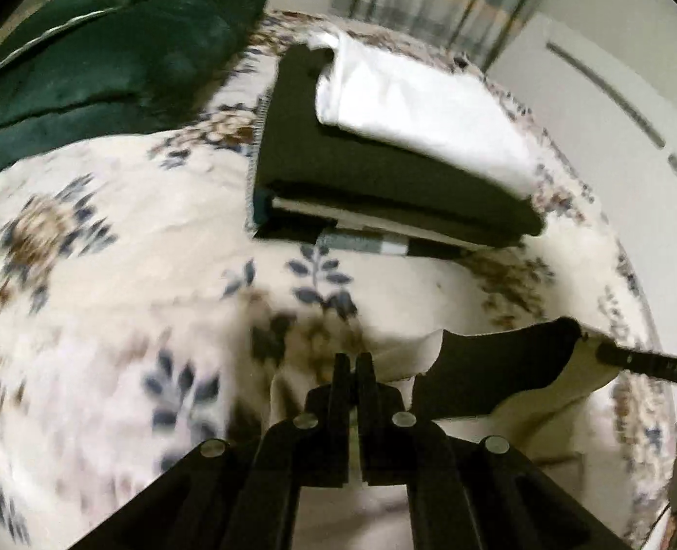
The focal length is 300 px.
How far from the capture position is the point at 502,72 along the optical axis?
3.330 ft

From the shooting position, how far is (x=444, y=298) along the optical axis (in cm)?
34.4

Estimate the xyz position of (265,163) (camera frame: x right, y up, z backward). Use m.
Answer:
(-0.061, 0.093, -0.233)

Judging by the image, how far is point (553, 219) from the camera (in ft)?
1.636

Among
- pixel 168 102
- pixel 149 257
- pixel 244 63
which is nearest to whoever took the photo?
pixel 149 257

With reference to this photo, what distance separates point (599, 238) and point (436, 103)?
65.7cm

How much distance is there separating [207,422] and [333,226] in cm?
23.9

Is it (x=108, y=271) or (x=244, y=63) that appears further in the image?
(x=244, y=63)

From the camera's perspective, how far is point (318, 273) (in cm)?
31.9

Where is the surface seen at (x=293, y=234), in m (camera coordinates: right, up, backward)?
(-0.050, 0.044, -0.326)

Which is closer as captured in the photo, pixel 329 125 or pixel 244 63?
pixel 329 125

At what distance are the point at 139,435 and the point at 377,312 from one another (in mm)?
267

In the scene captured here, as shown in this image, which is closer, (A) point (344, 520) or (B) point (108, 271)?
(A) point (344, 520)

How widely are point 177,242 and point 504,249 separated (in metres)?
0.451

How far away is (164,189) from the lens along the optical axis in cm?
31.6

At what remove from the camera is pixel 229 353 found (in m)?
0.250

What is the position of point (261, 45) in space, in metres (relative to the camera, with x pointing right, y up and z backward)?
(-0.204, 0.596, -0.587)

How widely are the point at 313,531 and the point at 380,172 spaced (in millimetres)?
301

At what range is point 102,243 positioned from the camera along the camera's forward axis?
10.21 inches

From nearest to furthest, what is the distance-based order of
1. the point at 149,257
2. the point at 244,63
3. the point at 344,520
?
1. the point at 344,520
2. the point at 149,257
3. the point at 244,63

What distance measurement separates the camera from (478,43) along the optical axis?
1.034 meters

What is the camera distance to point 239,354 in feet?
0.828

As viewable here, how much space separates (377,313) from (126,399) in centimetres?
26.4
